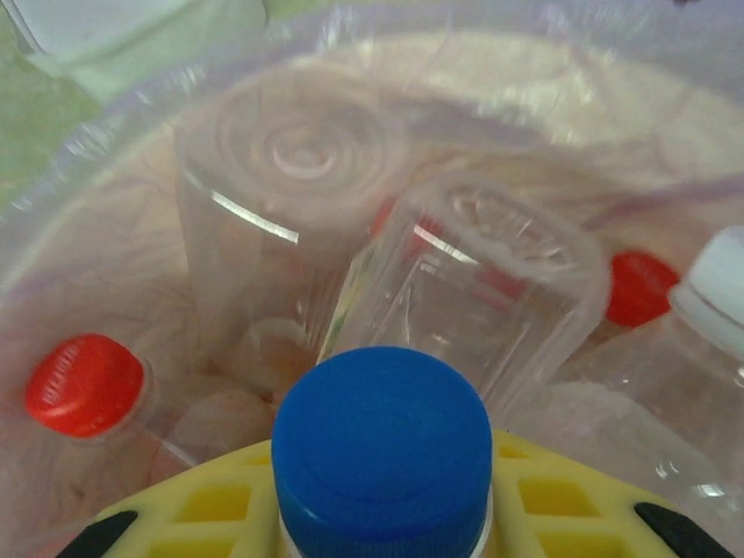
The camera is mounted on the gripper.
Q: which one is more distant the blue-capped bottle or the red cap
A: the red cap
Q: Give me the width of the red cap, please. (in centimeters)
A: around 3.0 cm
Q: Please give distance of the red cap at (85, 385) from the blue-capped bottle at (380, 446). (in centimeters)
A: around 11.2 cm
